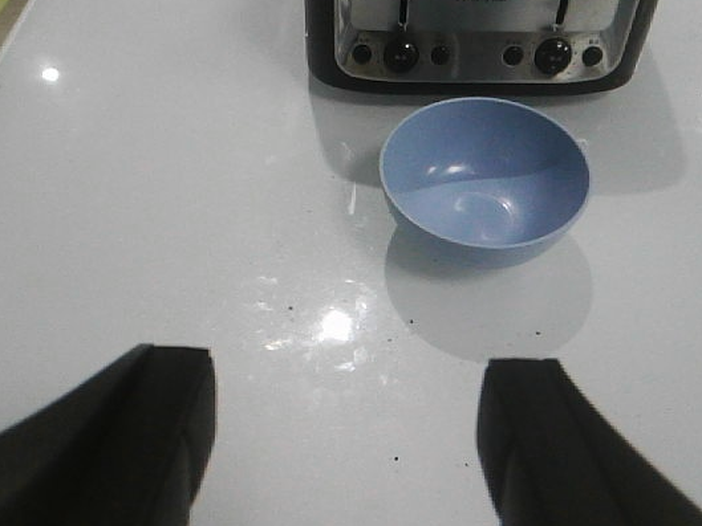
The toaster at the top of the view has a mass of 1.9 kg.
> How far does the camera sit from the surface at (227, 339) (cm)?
Somewhere near 41.0 centimeters.
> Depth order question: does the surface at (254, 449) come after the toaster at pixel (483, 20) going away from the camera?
nope
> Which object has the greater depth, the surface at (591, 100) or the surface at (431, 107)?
The surface at (591, 100) is more distant.
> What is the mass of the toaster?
The toaster has a mass of 1.9 kg.
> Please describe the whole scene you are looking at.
I see a pale, shiny tabletop with bright light reflections and a few small dark specks on it. An empty blue bowl sits in front of a silver and black appliance with knobs and levers, which looks like a toaster. My two dark gripper fingers are visible at the bottom corners.
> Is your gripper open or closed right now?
It is open.
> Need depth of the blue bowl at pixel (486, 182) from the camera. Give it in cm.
The blue bowl at pixel (486, 182) sits about 47.7 centimeters away.
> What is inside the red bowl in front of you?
The bowl is blue, and it's empty.
